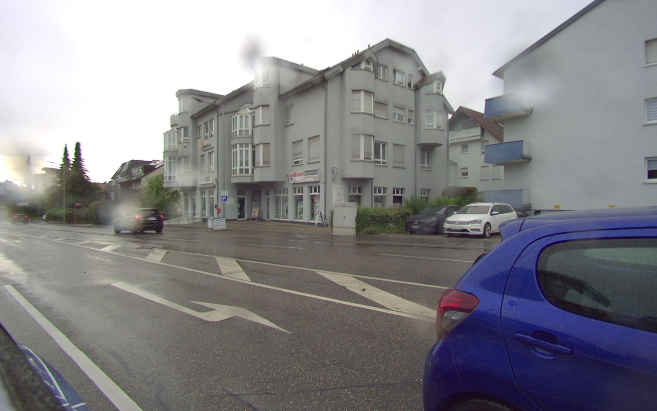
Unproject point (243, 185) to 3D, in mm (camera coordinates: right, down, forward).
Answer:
(-7344, -1671, 29518)

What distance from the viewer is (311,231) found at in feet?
65.2

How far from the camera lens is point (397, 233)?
17.5 metres

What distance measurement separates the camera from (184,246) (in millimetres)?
13986

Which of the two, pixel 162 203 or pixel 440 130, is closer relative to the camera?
pixel 440 130

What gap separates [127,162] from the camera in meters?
73.4

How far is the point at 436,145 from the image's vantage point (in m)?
28.1

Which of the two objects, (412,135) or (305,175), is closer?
(305,175)

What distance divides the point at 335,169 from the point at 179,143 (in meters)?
19.0

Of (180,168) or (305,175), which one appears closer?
(305,175)

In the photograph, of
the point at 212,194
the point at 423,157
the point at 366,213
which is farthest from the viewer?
the point at 423,157

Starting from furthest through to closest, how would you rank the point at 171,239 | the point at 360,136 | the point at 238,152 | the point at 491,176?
the point at 491,176 → the point at 238,152 → the point at 360,136 → the point at 171,239

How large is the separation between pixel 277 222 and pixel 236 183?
4.50 metres

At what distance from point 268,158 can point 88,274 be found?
18367mm

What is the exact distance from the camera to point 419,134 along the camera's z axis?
27277mm

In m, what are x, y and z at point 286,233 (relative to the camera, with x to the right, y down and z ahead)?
(-2.34, 1.54, 19.15)

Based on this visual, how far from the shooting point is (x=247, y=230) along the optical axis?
21.6 m

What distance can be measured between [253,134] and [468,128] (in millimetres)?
26477

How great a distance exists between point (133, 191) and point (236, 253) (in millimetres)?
51825

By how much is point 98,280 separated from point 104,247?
25.8 ft

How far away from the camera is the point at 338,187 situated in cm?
2247

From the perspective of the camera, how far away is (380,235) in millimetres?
16514

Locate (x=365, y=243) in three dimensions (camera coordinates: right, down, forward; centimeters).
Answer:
(145, 147, 1374)
